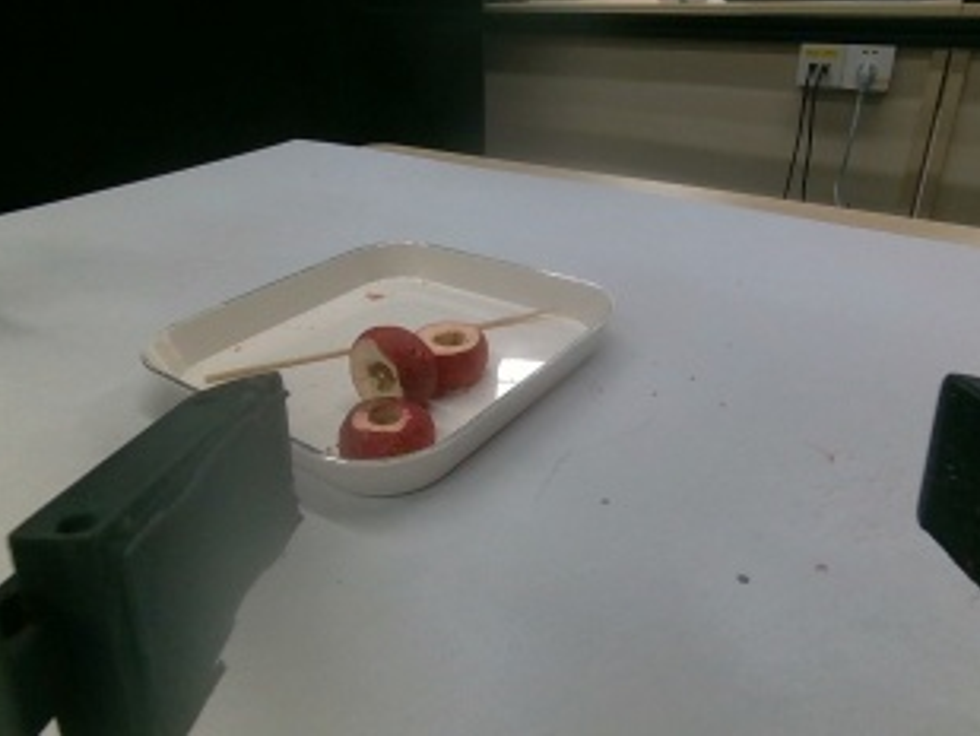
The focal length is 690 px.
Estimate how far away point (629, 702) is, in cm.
15.2
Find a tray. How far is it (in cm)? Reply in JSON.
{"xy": [410, 283], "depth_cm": 35.3}
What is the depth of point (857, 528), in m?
0.195
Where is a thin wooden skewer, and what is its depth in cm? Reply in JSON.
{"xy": [302, 363], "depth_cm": 28.3}
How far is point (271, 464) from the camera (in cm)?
7.9
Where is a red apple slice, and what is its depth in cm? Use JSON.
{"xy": [391, 360], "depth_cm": 23.3}
